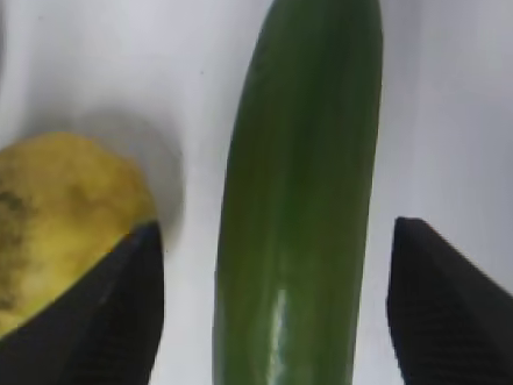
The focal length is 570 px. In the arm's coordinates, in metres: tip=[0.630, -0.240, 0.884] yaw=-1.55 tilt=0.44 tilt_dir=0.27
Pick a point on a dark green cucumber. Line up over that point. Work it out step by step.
Dark green cucumber: pixel (299, 171)
Where the gripper would land: (290, 223)
Offset right in the picture: about 0.003 m
Offset up in the picture: about 0.016 m
Picture right, in the arm's axes = (cos(yaw), sin(yaw)) = (cos(-1.55), sin(-1.55)) = (0.021, -1.000)
Picture up, in the arm's axes = (-sin(yaw), cos(yaw)) = (1.000, 0.021)
Move = offset right * picture right + offset up * picture up = 0.003 * (0.021, -1.000) + 0.016 * (1.000, 0.021) = (0.016, -0.003) m
Target = tip + move = (0.630, -0.240) + (0.016, -0.003) = (0.646, -0.243) m
Length of the move = sqrt(0.016^2 + (-0.003)^2) = 0.016 m
Lined up already (within 0.02 m)? 0.016 < 0.02, so yes
